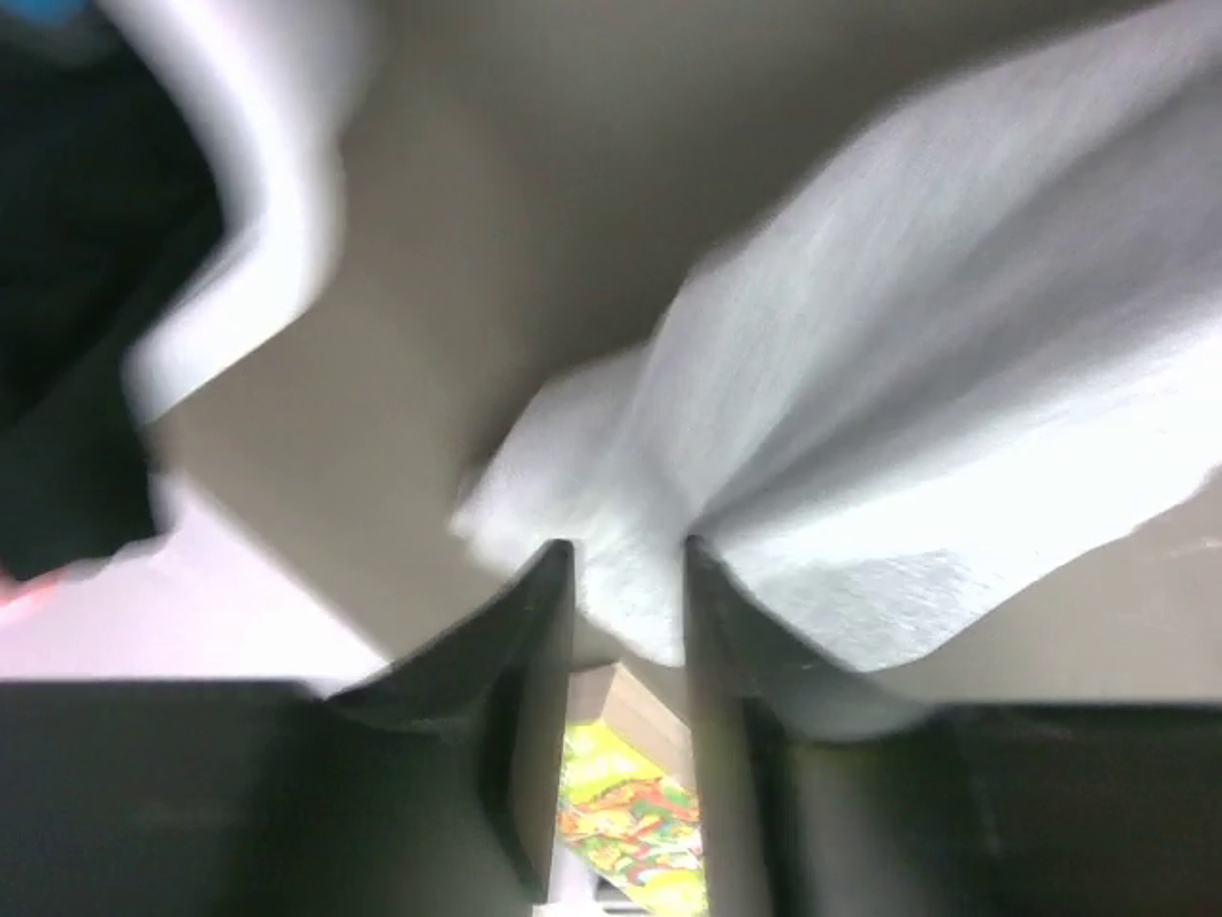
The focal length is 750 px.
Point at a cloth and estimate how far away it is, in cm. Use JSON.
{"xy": [107, 191], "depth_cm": 16.4}
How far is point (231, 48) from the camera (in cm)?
11.1
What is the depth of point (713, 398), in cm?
19.0
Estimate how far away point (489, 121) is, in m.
0.21
